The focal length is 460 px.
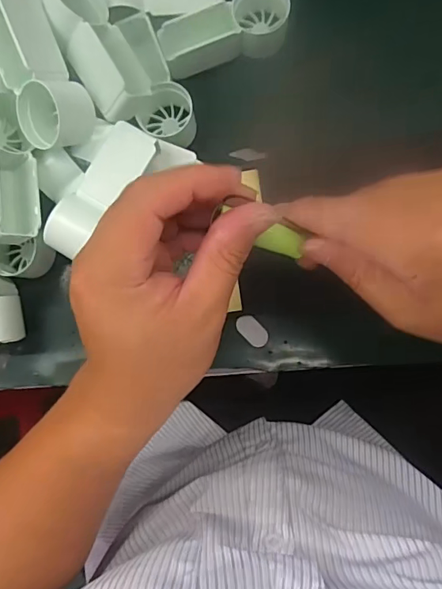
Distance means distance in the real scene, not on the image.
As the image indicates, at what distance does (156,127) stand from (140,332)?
0.207 m

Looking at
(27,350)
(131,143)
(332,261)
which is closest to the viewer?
(332,261)

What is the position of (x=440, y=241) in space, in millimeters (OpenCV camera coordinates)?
(87, -21, 183)

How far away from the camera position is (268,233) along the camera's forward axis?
0.232 meters

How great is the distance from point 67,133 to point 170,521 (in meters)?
0.271

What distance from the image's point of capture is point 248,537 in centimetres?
29.1

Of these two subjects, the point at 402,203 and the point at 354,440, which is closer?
the point at 402,203

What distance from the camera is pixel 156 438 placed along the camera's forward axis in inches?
18.42

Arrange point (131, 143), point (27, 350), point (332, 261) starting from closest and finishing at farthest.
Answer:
1. point (332, 261)
2. point (131, 143)
3. point (27, 350)

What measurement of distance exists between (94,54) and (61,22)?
3.5 centimetres

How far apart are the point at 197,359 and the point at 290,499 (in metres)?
0.145

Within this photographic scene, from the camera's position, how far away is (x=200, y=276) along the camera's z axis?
0.666 feet

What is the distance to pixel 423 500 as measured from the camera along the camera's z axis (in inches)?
13.11

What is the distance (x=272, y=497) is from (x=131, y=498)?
207 mm

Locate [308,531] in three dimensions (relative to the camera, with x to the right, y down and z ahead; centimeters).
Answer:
(5.4, 14.7, 28.9)

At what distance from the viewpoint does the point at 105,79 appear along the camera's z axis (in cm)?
29.4

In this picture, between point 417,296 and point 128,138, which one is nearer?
point 417,296

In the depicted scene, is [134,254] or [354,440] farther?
[354,440]

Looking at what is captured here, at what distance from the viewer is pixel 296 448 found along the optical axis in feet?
1.175

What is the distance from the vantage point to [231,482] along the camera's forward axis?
1.035 ft

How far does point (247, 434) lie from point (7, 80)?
0.310 meters

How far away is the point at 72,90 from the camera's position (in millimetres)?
299

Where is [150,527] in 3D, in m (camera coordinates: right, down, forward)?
(-0.048, 0.158, 0.313)
